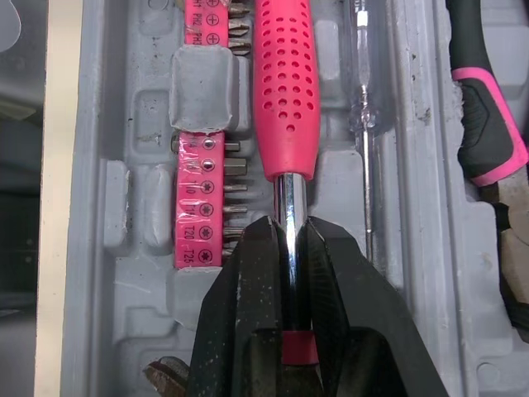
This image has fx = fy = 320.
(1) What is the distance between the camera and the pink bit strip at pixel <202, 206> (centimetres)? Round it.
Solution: 11
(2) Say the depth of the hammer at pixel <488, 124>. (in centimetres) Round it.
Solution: 11
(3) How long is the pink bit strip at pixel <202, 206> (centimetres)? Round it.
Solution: 5
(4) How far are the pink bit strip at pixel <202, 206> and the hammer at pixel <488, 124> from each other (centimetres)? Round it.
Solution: 11
